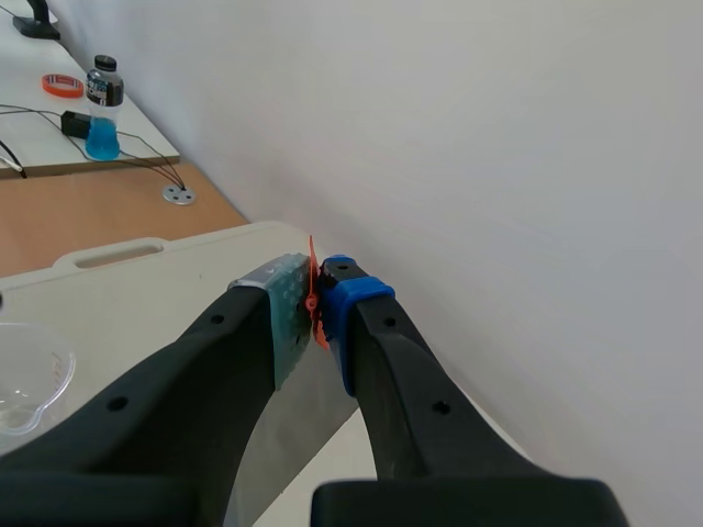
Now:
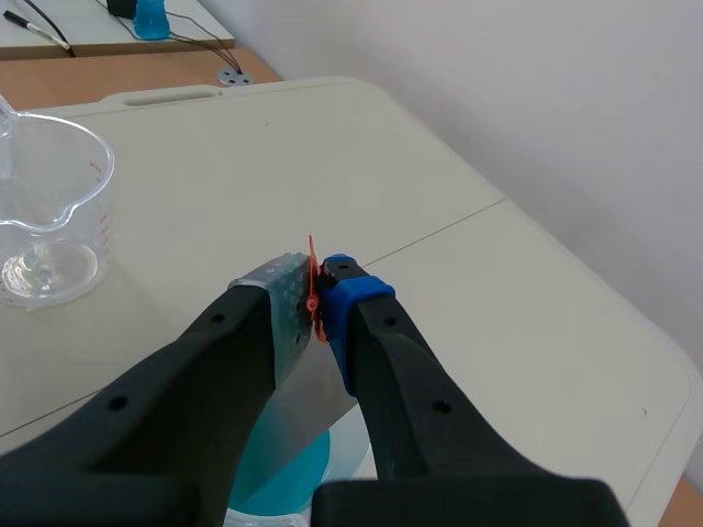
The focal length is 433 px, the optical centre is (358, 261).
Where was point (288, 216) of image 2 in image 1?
hidden
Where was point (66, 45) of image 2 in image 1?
[19, 168]
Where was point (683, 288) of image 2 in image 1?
[544, 399]
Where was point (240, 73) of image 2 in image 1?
[183, 189]
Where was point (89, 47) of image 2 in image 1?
[41, 168]
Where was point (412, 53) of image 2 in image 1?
[332, 192]
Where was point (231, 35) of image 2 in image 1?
[176, 152]
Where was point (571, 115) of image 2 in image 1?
[454, 258]
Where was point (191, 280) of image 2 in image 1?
hidden
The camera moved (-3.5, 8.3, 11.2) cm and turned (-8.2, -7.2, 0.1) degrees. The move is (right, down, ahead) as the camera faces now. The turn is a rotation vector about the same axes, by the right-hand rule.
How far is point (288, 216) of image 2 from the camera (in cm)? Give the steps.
Match in image 1: hidden, so can't triangulate
Depth: about 37.3 cm
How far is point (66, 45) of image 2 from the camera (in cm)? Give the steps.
Match in image 1: (19, 168)
Lens distortion: too large to triangulate
Depth: about 76.8 cm
